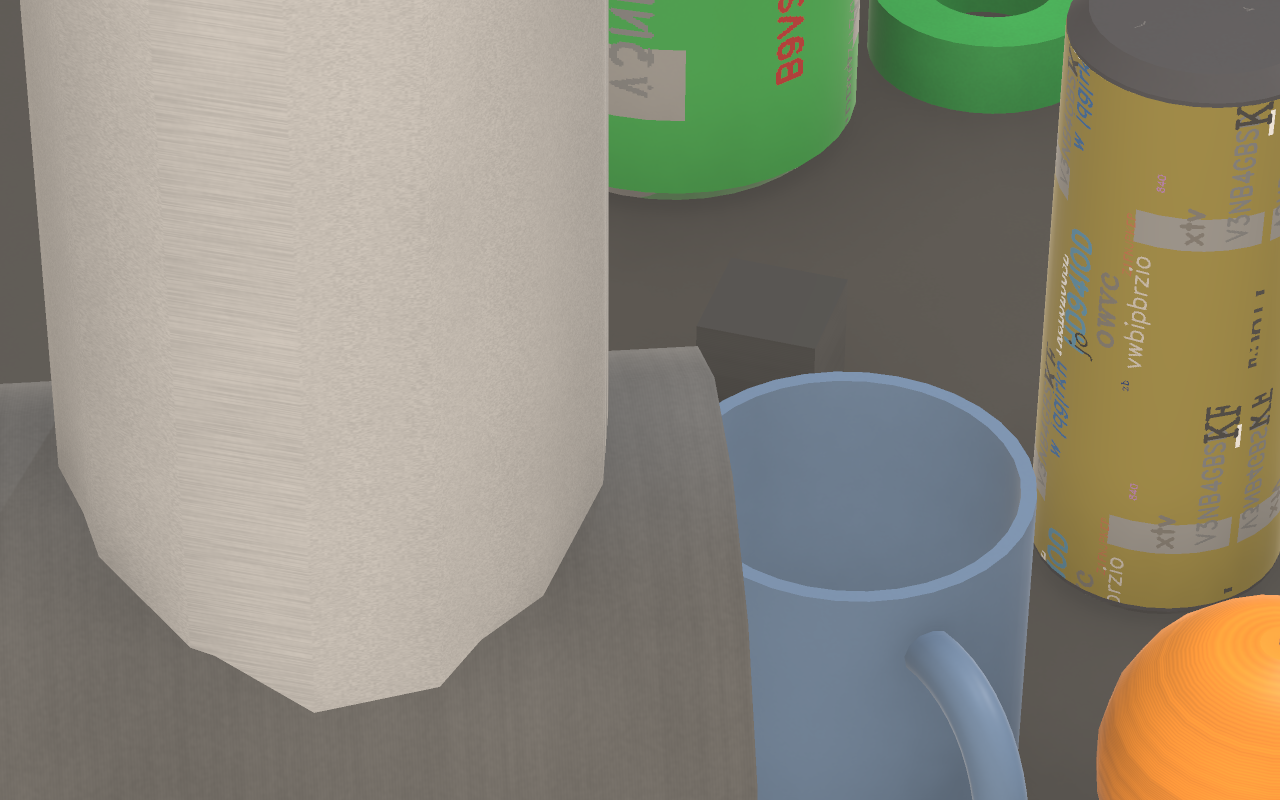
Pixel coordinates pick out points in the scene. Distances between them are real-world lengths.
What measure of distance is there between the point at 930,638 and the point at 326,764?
0.277m

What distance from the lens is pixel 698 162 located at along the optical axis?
108.5 centimetres

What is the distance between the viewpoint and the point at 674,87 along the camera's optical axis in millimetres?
1072

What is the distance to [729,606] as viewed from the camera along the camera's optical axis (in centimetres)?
61.7

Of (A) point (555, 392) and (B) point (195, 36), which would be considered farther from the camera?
(A) point (555, 392)

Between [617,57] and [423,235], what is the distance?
0.501 meters

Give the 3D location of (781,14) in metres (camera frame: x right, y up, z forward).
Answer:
(0.032, 0.087, 1.069)

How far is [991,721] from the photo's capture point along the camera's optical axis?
0.857 m

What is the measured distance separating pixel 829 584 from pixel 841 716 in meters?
0.071

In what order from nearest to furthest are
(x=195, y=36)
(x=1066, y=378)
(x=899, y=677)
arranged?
1. (x=195, y=36)
2. (x=899, y=677)
3. (x=1066, y=378)

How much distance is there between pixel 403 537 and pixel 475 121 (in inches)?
2.35

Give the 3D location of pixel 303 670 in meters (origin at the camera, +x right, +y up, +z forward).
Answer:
(-0.043, -0.035, 0.607)

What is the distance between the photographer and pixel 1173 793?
2.863 ft

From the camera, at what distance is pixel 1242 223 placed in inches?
36.10

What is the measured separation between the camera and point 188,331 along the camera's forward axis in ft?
1.906

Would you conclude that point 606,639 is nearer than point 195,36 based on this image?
No

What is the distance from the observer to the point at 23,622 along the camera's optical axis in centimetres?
61.1

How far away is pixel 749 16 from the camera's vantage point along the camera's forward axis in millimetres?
1065

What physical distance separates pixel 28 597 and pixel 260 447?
0.044m

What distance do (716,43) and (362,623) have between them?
47.8 cm

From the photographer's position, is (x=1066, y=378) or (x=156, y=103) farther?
(x=1066, y=378)

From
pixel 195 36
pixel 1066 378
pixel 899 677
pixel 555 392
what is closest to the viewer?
pixel 195 36

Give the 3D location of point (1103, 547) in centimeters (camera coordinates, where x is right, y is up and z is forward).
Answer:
(9.5, -3.0, 97.0)
